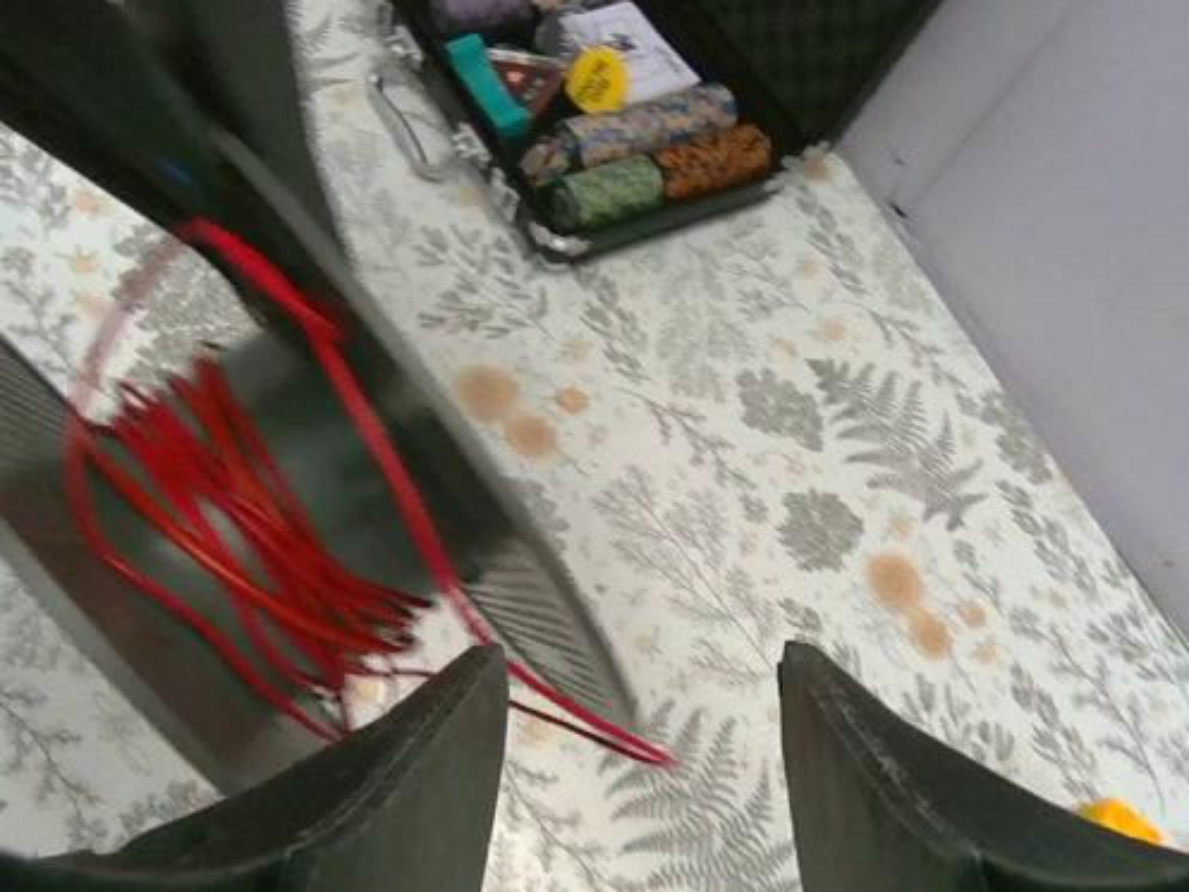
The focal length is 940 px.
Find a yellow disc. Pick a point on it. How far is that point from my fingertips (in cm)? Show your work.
Where the fingertips would meet: pixel (642, 662), depth ≈ 14.9 cm
Yellow disc: pixel (599, 75), depth ≈ 67.4 cm
Ahead = object depth - fingertip depth = 67.4 - 14.9 = 52.5 cm
Right of the fingertips ≈ -3.6 cm
Down from the fingertips ≈ -35.5 cm
Total distance = sqrt(ahead^2 + right^2 + down^2) = sqrt(52.5^2 + (-3.6)^2 + (-35.5)^2) = 63.5 cm
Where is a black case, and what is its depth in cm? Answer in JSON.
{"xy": [797, 34], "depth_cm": 67.2}
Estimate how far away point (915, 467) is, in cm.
65.4
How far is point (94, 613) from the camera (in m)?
0.152
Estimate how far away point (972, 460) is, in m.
0.671
